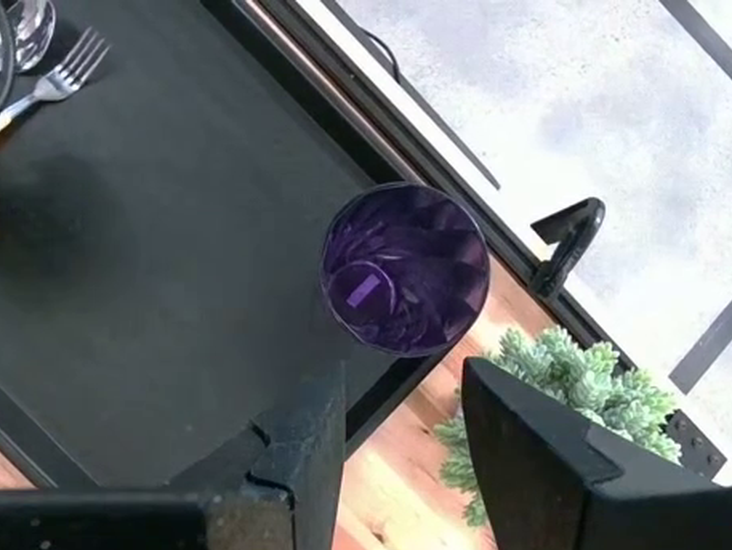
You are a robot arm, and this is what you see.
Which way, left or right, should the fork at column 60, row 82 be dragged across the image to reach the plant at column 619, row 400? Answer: right
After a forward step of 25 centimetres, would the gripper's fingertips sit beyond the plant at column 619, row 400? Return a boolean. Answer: true
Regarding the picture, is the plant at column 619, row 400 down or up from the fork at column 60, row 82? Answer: down
